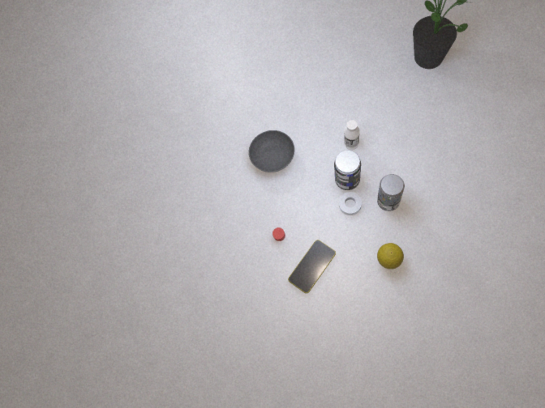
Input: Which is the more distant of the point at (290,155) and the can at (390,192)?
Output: the point at (290,155)
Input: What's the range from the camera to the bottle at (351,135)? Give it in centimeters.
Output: approx. 138 cm
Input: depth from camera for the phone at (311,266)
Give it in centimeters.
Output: approx. 134 cm
